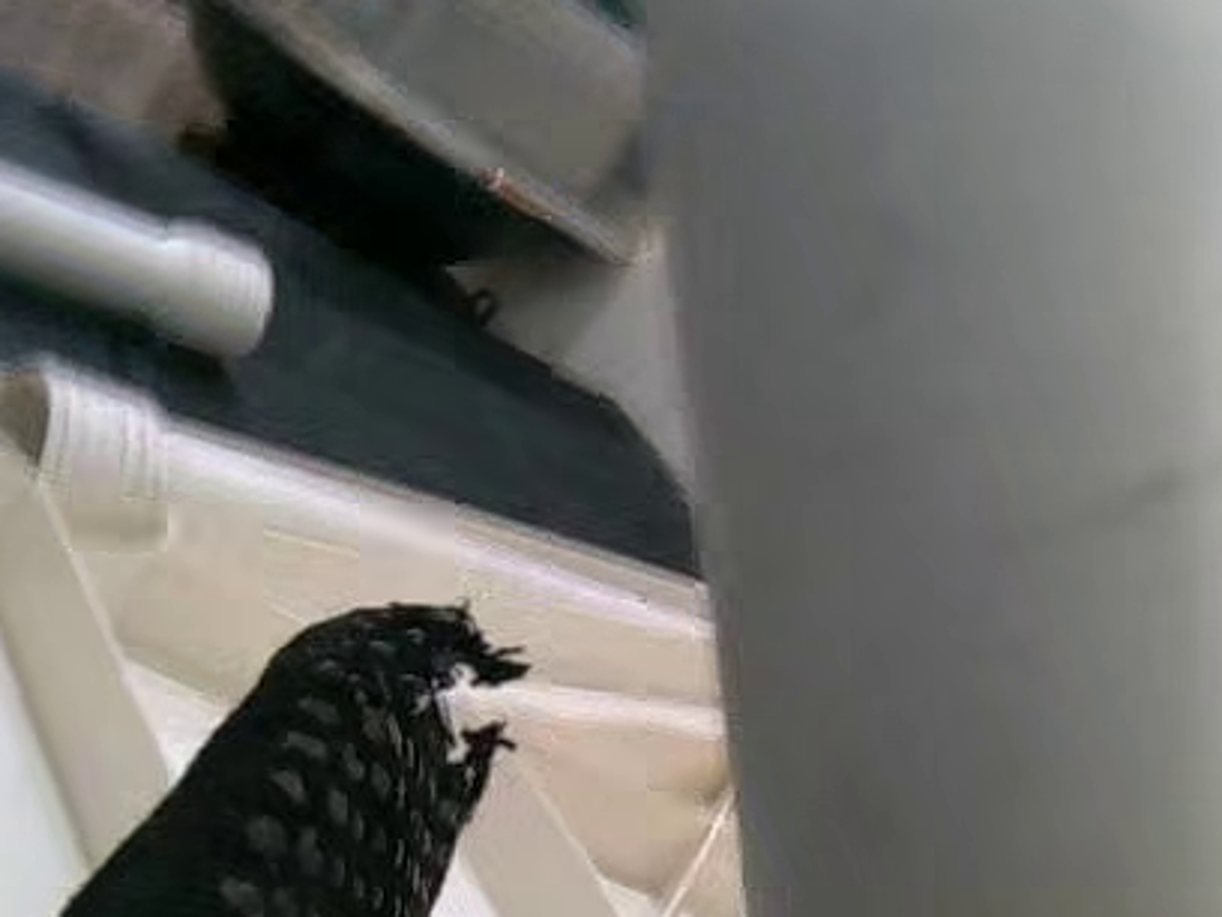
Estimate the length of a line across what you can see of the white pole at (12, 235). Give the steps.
Real size ≈ 3.8 cm
Edges: (0, 268), (35, 175)
Apparent size = √((35 − 0)² + (268 − 175)²) = 99 px
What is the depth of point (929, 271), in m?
0.056
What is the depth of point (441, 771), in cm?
8.7
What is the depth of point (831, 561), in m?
0.059
